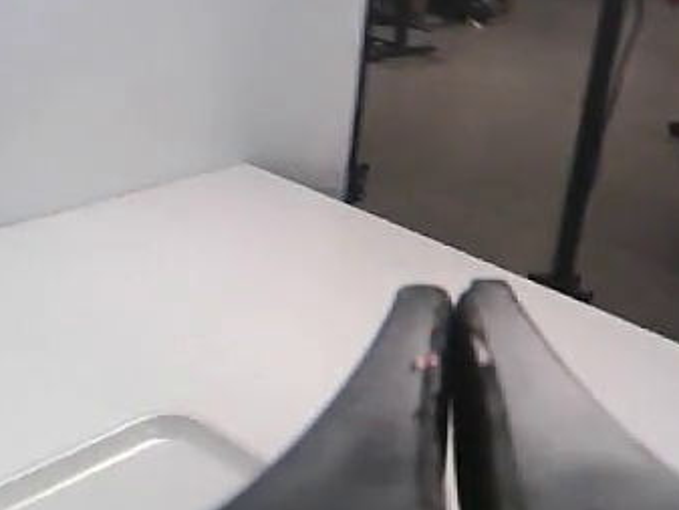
Depth reading at the point at column 639, row 170 in inches?
Answer: roughly 148.6 inches
Depth reading at the point at column 250, row 186 in inches?
Answer: roughly 39.2 inches
Depth reading at the point at column 204, row 444 in inches?
Answer: roughly 24.4 inches
Depth reading at the point at column 412, row 474 in inches?
Answer: roughly 3.1 inches
Depth reading at the point at column 420, row 180 in inches?
Answer: roughly 131.9 inches
